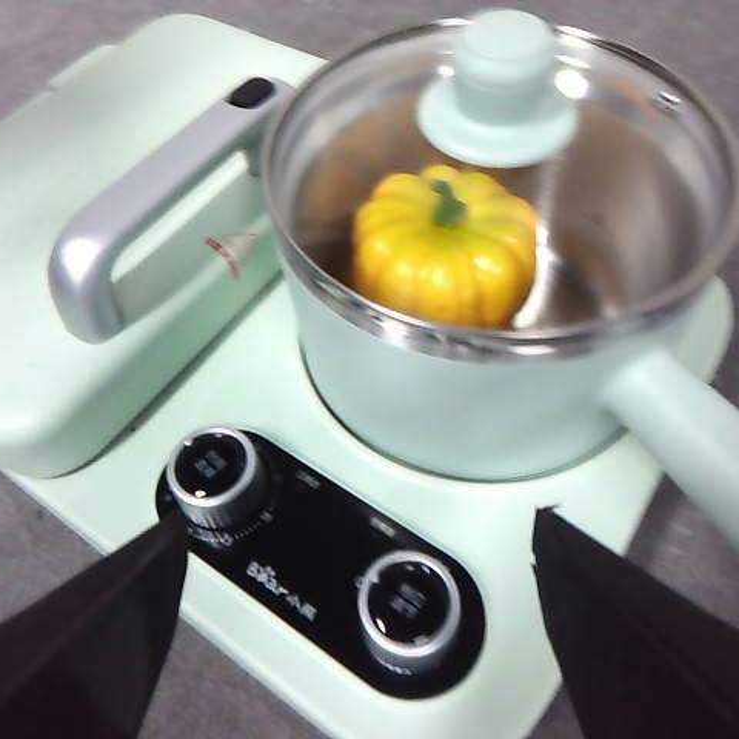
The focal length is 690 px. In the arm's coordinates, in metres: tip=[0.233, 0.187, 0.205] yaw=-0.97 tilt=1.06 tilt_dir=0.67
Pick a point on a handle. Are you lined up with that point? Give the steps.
Handle: at (90, 245)
Where the gripper would land if it went straight down: (402, 712)
Offset right in the picture: about -0.104 m
Offset up in the picture: about 0.139 m
Picture right, in the arm's axes = (cos(yaw), sin(yaw)) = (cos(-0.97), sin(-0.97)) = (0.565, -0.825)
Picture up, in the arm's axes = (-sin(yaw), cos(yaw)) = (0.825, 0.565)
Move = offset right * picture right + offset up * picture up = -0.104 * (0.565, -0.825) + 0.139 * (0.825, 0.565) = (0.056, 0.164) m
New position = tip + move = (0.233, 0.187) + (0.056, 0.164) = (0.289, 0.351) m
Distance to move = sqrt(0.056^2 + 0.164^2) = 0.173 m
Lined up (within 0.02 m)? 0.173 >= 0.02, so no
